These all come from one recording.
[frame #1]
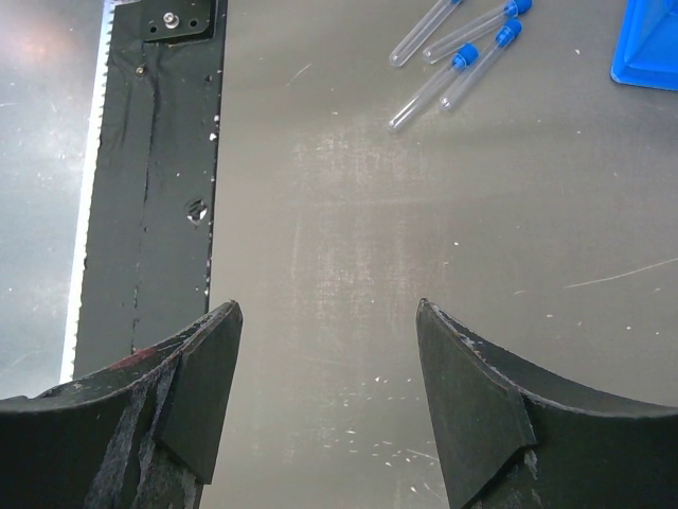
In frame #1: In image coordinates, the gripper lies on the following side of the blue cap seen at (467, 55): left.
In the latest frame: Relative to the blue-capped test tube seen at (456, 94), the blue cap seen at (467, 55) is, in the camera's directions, 0.8 cm to the right, 2.8 cm up and 0.5 cm back.
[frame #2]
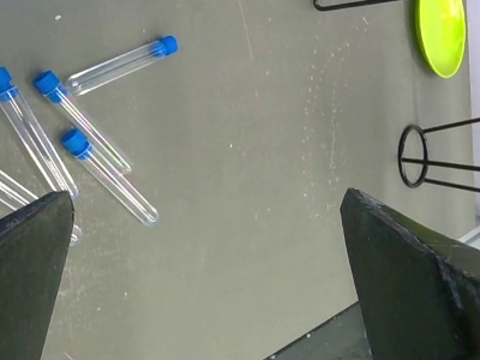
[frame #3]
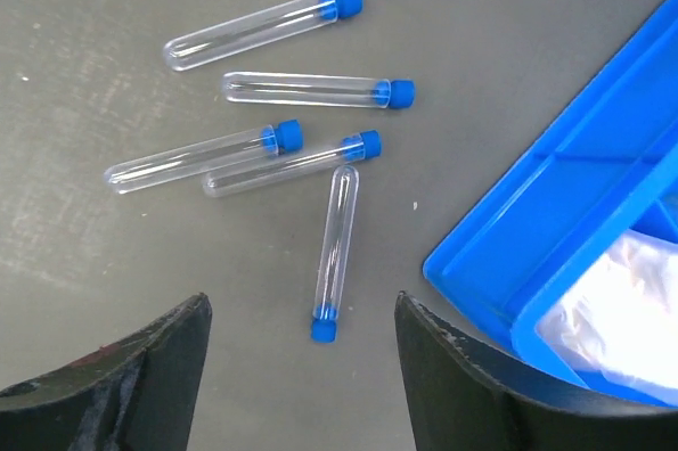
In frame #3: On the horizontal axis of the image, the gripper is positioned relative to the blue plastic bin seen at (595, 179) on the left.
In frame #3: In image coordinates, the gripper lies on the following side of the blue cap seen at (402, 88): left.
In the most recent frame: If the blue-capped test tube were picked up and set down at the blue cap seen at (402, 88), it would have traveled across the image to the right.
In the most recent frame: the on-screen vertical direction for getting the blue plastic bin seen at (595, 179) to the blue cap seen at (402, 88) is up
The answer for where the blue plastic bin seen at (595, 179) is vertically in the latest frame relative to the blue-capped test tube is down.
